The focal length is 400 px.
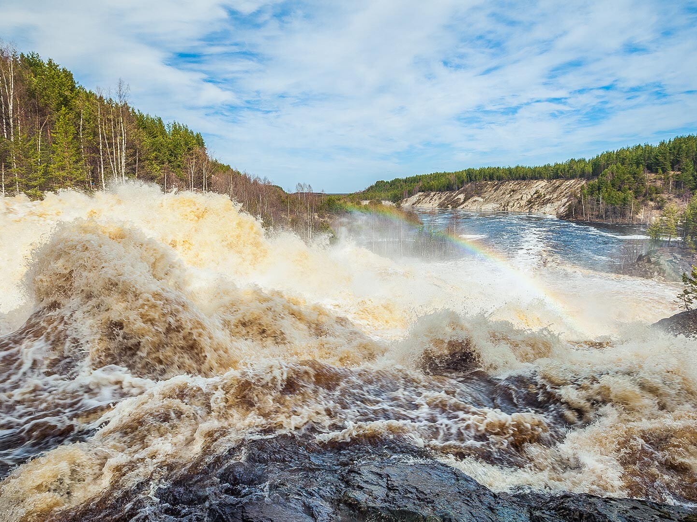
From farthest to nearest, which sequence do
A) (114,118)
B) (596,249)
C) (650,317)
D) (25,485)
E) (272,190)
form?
(272,190) > (596,249) > (114,118) > (650,317) > (25,485)

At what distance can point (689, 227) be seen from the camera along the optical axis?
59720mm

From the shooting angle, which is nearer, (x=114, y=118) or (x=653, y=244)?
(x=114, y=118)

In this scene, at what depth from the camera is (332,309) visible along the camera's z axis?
1722 cm

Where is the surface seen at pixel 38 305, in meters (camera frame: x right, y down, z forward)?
(-6.63, 0.97, 9.00)

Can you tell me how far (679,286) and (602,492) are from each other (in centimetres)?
4601

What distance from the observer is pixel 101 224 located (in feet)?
42.7

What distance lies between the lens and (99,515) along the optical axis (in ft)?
13.4

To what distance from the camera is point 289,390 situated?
23.5ft

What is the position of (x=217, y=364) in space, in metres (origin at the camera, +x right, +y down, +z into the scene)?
(-2.69, 2.13, 8.40)

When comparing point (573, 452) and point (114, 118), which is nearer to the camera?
point (573, 452)

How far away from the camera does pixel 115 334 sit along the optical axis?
788 cm

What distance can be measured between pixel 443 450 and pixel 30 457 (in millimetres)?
5227

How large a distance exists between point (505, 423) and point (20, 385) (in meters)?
7.71

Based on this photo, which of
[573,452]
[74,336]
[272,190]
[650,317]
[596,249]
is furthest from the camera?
[272,190]

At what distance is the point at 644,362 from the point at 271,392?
799 cm

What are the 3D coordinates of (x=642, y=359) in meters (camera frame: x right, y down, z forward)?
(6.75, 2.26, 8.77)

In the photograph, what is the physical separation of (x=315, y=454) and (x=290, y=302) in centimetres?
879

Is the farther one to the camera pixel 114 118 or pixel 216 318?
pixel 114 118

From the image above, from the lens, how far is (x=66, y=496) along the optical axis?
170 inches

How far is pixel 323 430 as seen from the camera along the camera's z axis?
6.21 m

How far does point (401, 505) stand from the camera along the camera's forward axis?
4312 mm

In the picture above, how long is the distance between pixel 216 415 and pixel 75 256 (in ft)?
19.0
